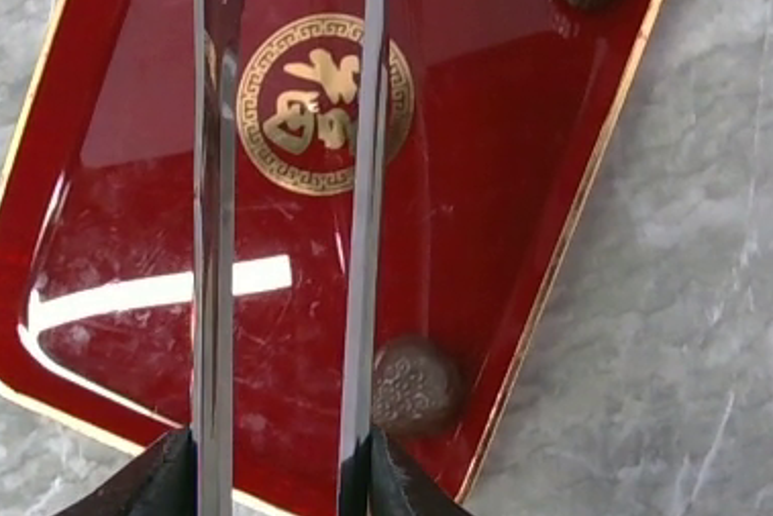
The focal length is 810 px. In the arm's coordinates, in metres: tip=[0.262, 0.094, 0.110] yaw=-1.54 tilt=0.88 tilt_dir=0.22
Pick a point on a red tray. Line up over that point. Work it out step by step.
Red tray: pixel (147, 174)
Where the gripper would land: (371, 407)
Offset right in the image ≈ -0.072 m
Offset up in the image ≈ 0.075 m
Image right, in the arm's axes = (cos(yaw), sin(yaw)) = (cos(-1.54), sin(-1.54)) = (0.031, -1.000)
Image up, in the arm's axes = (-sin(yaw), cos(yaw)) = (1.000, 0.031)
Move = offset right * image right + offset up * image up = -0.072 * (0.031, -1.000) + 0.075 * (1.000, 0.031) = (0.073, 0.074) m
Target = tip + move = (0.262, 0.094) + (0.073, 0.074) = (0.335, 0.168) m
Distance to move = sqrt(0.073^2 + 0.074^2) = 0.104 m
Lined up before the move (within 0.02 m)? 0.104 >= 0.02, so no
